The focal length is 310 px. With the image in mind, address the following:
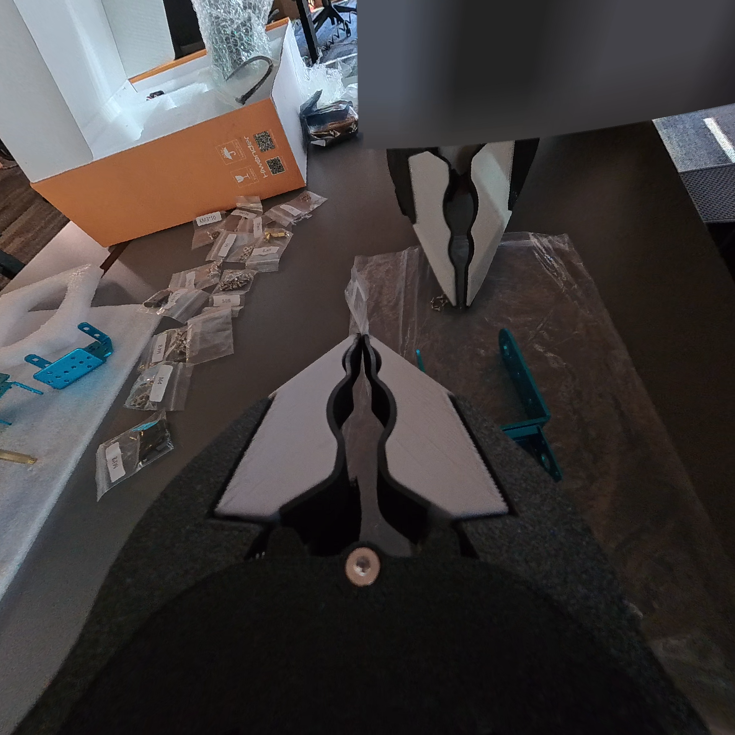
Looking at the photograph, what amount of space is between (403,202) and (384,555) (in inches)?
8.39

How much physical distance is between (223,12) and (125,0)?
151 millimetres

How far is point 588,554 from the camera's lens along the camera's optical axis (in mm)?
57

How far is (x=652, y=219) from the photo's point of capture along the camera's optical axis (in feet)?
0.756

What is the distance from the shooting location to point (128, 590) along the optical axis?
5.2 centimetres

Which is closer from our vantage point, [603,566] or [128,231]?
[603,566]

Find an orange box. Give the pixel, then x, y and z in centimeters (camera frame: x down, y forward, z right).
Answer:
(179, 179), at (-21.0, 34.4, -21.0)

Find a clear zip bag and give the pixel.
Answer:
(355, 292)

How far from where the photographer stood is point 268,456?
7.6 cm

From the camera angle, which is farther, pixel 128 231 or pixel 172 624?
pixel 128 231

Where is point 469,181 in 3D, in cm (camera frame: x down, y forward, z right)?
(-12.2, 20.1, 6.7)

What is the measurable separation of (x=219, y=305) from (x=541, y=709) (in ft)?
1.044

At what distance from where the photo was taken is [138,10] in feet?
1.469

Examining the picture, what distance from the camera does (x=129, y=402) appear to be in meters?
0.252

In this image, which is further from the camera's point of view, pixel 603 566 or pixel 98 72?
pixel 98 72

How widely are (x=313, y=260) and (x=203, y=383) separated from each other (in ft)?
0.486

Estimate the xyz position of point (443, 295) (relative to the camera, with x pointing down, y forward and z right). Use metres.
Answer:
(-0.056, 0.238, 0.059)

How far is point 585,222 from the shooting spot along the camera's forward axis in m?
0.244

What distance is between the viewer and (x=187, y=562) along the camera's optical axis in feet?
0.182
